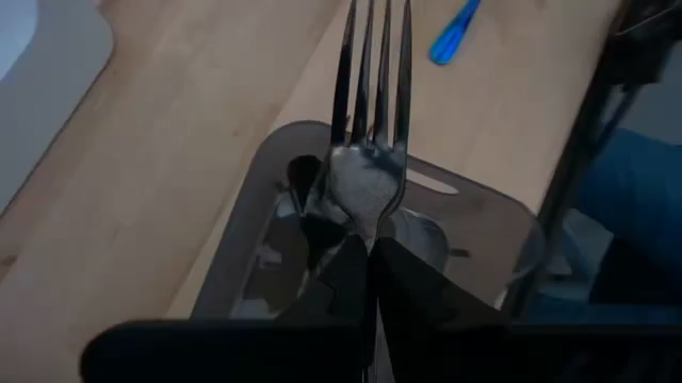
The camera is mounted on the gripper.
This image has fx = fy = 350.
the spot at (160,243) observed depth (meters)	0.22
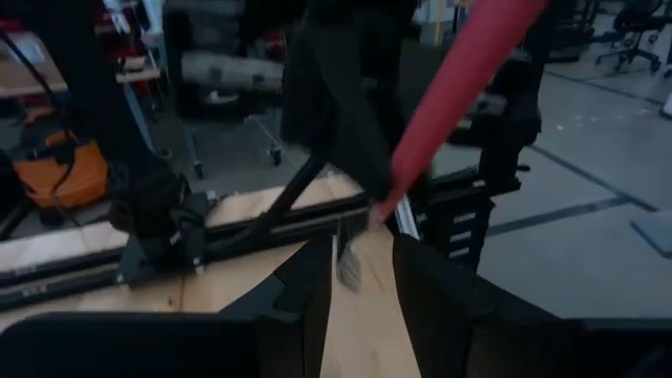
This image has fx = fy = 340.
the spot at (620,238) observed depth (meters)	1.66
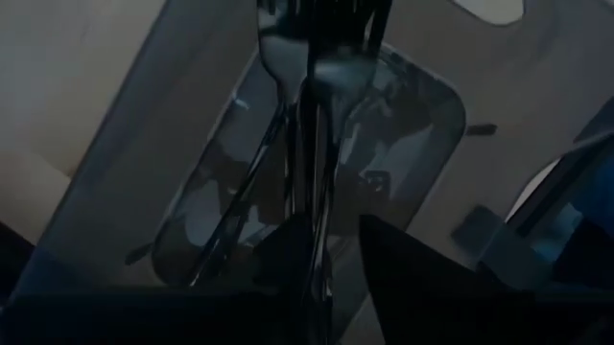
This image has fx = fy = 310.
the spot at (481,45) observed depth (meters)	0.18
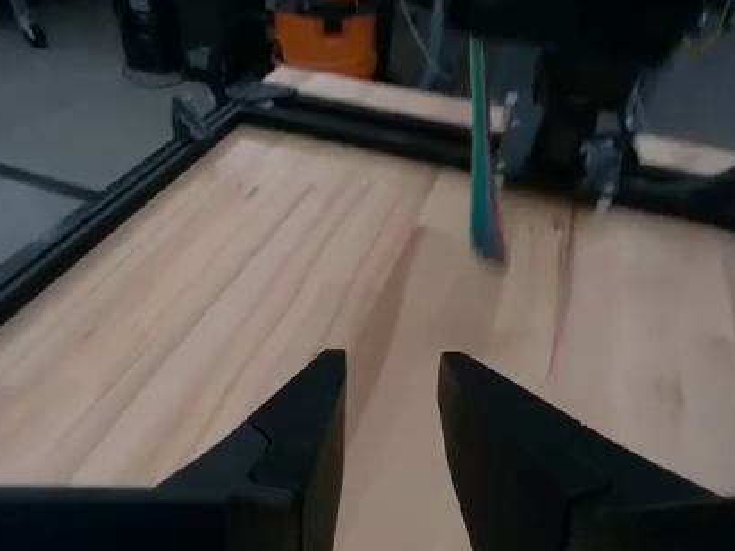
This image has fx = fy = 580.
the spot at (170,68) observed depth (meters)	2.84
